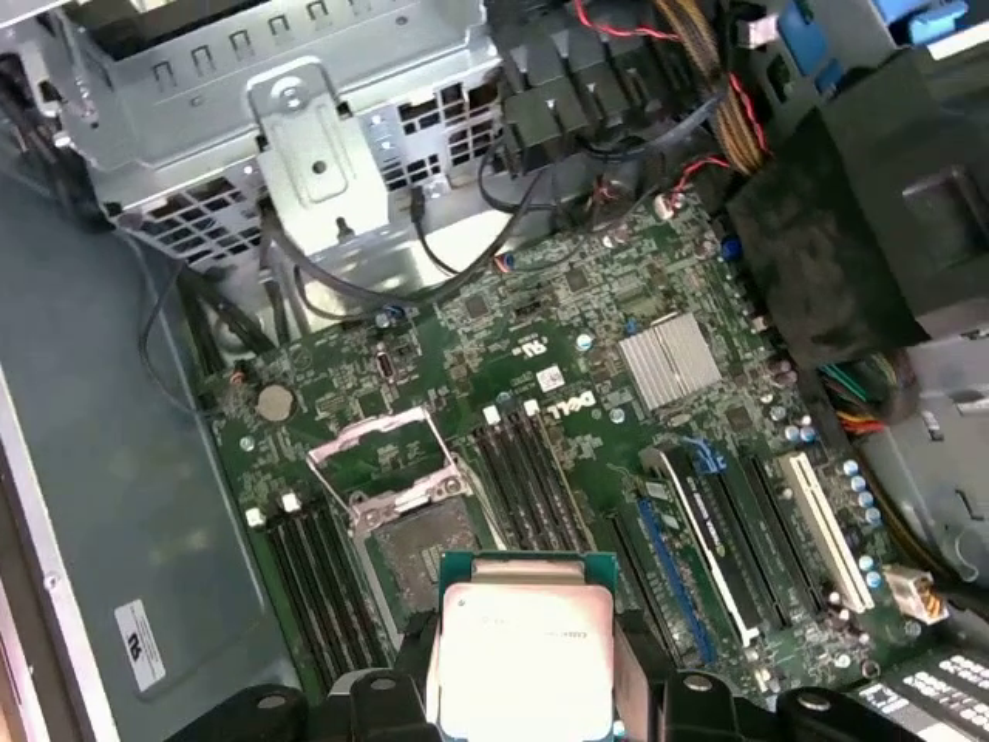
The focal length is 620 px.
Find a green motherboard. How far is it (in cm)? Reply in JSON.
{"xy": [603, 393], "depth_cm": 33.9}
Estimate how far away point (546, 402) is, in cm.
33.9
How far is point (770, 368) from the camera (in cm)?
33.8
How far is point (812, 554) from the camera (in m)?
0.325
